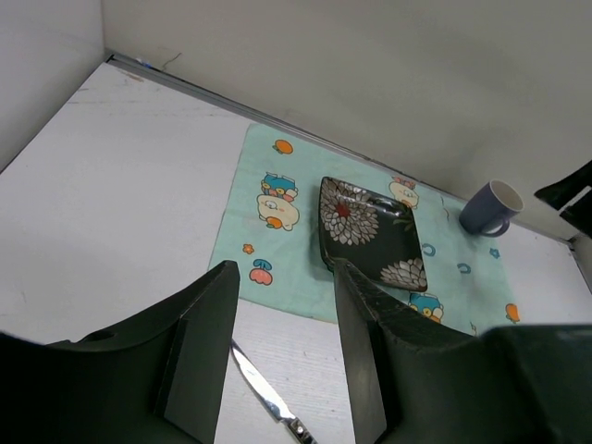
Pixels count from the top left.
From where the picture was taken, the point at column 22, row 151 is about 47 centimeters away.
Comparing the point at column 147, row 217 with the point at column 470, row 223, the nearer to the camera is the point at column 147, row 217.
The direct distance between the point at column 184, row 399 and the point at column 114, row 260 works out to 40 centimeters.
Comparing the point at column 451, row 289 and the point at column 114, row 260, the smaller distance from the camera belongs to the point at column 114, row 260.
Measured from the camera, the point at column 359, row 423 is 10 centimeters away.
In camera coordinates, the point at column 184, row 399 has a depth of 8 centimeters.
